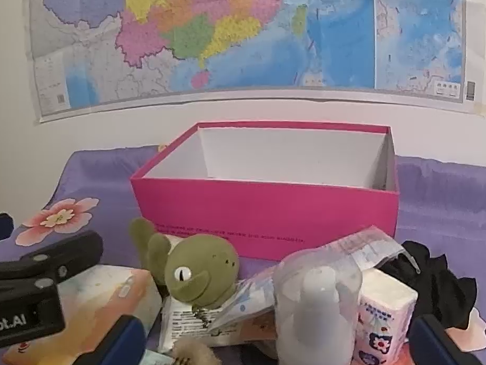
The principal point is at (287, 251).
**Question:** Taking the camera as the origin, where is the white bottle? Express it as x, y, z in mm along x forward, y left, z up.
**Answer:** (142, -18, -31)

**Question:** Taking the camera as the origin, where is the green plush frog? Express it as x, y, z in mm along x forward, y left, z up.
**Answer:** (246, 60, -33)

